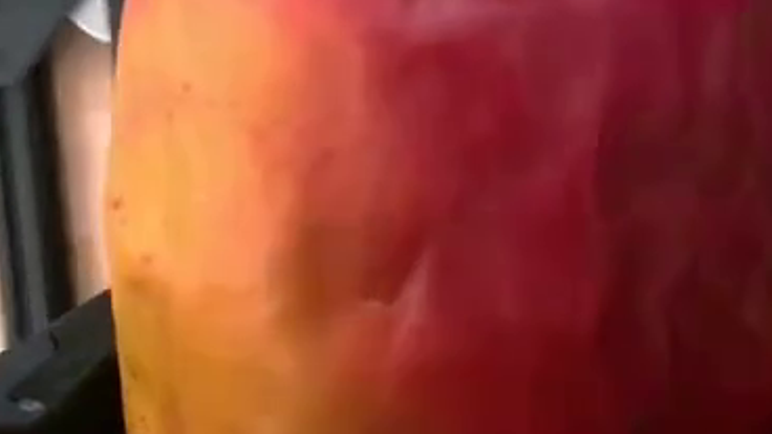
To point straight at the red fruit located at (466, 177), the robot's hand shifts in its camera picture up.
